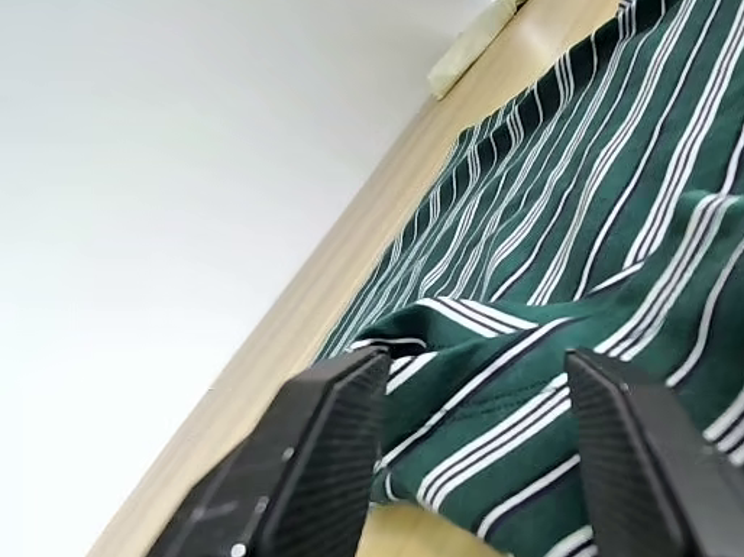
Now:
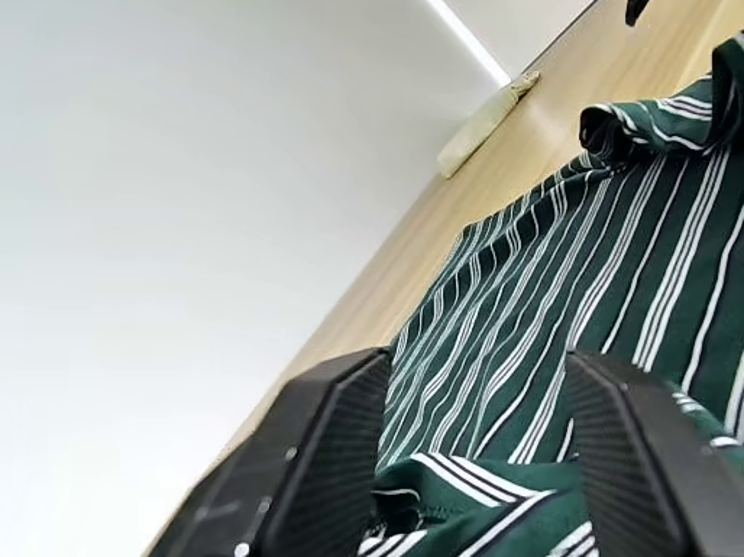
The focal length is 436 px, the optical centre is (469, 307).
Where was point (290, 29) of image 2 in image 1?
out of view
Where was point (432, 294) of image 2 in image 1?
[427, 198]
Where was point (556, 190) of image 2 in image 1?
[562, 72]
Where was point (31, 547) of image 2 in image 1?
out of view
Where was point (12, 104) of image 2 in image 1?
out of view
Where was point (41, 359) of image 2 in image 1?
out of view
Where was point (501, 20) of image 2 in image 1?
out of view
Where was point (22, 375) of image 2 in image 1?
out of view
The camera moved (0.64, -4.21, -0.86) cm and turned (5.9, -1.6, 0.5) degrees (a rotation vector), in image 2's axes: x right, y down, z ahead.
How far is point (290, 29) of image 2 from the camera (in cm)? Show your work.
In image 1: out of view, so can't triangulate
Depth: about 78.0 cm
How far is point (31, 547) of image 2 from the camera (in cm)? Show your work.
In image 1: out of view, so can't triangulate
Depth: about 52.0 cm
